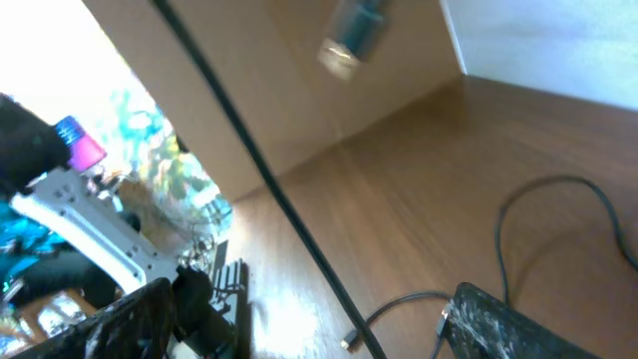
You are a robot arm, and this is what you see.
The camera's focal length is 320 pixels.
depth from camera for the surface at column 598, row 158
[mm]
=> 476 mm
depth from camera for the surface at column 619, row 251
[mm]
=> 360 mm
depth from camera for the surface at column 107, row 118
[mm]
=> 2242 mm
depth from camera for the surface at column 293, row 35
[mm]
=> 829 mm
